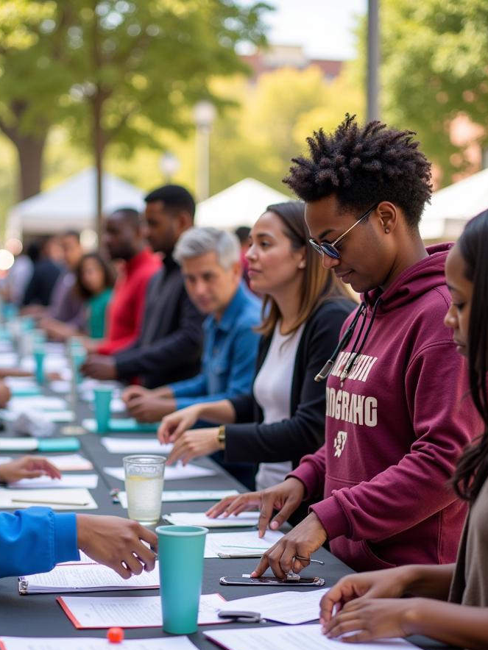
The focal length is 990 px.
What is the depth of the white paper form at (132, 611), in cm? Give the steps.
Edges: (61, 607), (225, 605)
Actual span ≈ 34.8 cm
Span in the image = √((225 - 61)² + (607 - 605)²) = 164 px
Depth = focal length × actual span / span in the image = 990 × 34.8 / 164 = 210.1 cm
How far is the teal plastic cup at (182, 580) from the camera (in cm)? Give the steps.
Edges: (181, 526), (181, 635)
Actual span ≈ 21.2 cm
Span in the image = 635 - 526 = 109 px
Depth = focal length × actual span / span in the image = 990 × 21.2 / 109 = 192.6 cm
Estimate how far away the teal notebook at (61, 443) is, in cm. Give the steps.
Edges: (37, 446), (80, 444)
Actual span ≈ 18.6 cm
Span in the image = √((80 - 37)² + (446 - 444)²) = 43 px
Depth = focal length × actual span / span in the image = 990 × 18.6 / 43 = 428.2 cm
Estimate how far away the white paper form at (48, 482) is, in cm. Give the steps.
Edges: (8, 486), (97, 486)
Actual span ≈ 32.0 cm
Span in the image = 97 - 8 = 89 px
Depth = focal length × actual span / span in the image = 990 × 32.0 / 89 = 356.0 cm
